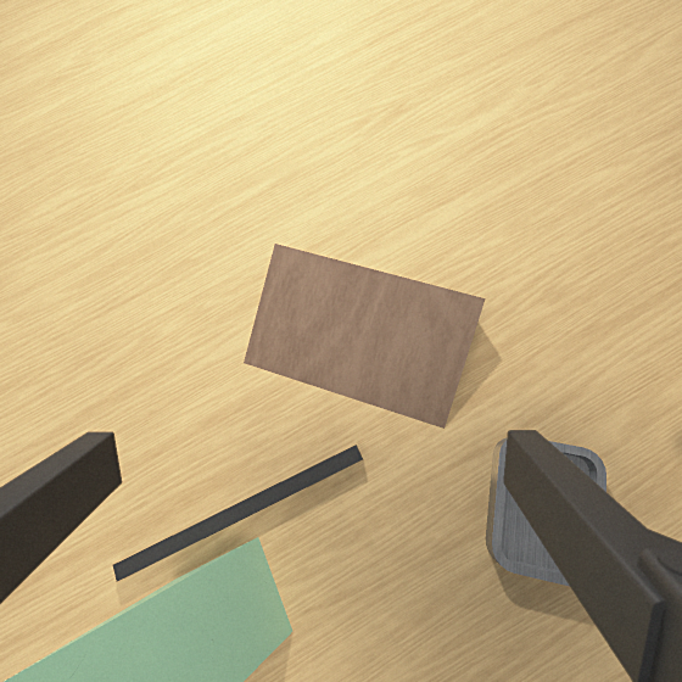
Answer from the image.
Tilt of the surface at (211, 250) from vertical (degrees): 90
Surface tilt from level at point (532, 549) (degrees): 0
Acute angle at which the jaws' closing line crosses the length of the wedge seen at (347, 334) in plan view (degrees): 19
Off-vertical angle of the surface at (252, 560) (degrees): 26
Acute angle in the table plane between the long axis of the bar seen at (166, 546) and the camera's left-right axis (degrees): 25
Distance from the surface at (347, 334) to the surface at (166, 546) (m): 0.161
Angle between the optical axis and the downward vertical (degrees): 18
